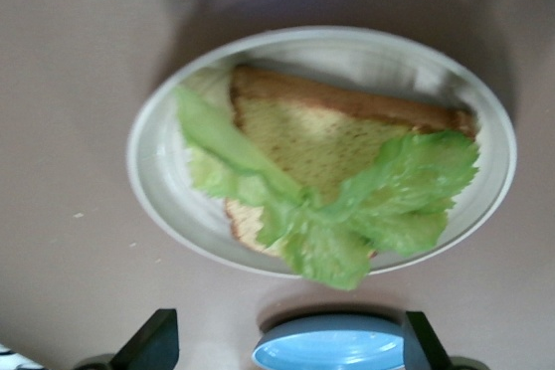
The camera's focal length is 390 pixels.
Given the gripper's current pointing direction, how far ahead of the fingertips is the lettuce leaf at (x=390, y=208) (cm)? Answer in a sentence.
Only counting the approach direction, the lettuce leaf at (x=390, y=208) is forward of the fingertip plane by 4.4 cm.
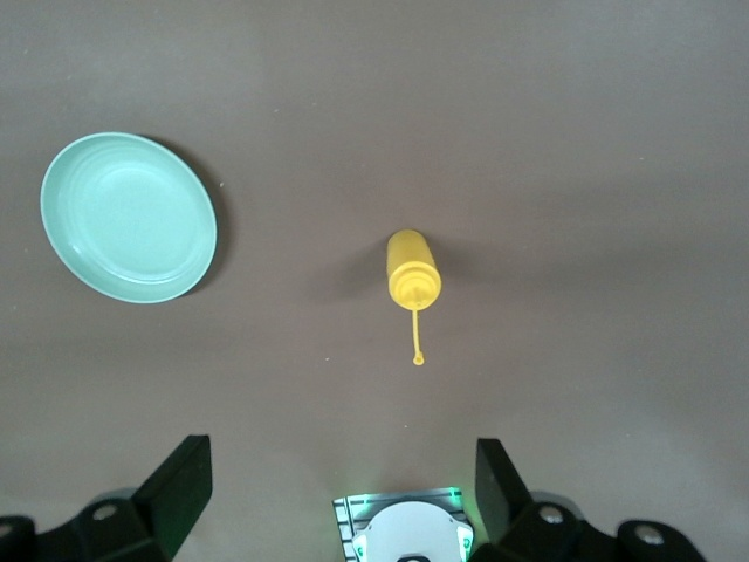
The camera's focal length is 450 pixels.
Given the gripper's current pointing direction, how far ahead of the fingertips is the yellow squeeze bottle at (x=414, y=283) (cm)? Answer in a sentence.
Only counting the approach direction, the yellow squeeze bottle at (x=414, y=283) is forward of the fingertip plane by 24.8 cm.
